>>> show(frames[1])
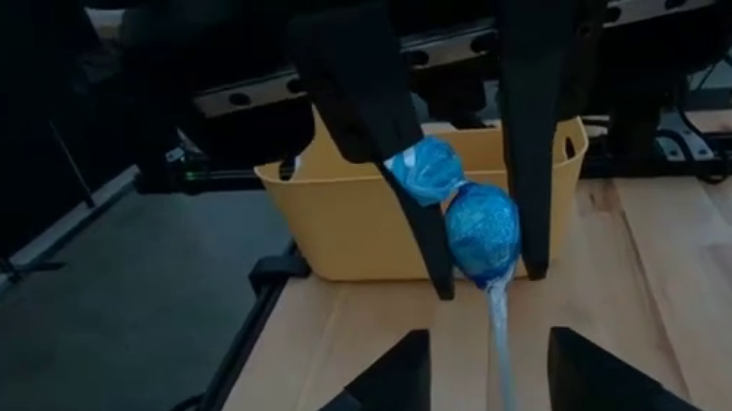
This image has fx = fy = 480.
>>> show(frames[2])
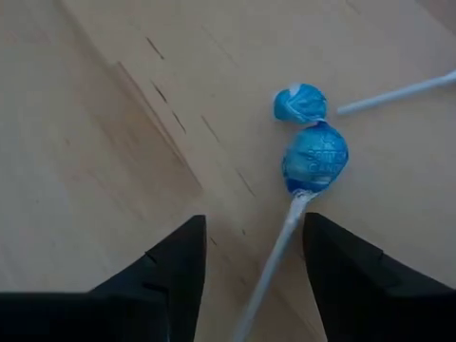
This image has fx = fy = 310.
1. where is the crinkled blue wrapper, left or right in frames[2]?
Right.
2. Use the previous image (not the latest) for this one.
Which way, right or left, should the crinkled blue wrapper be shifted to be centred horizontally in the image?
Left.
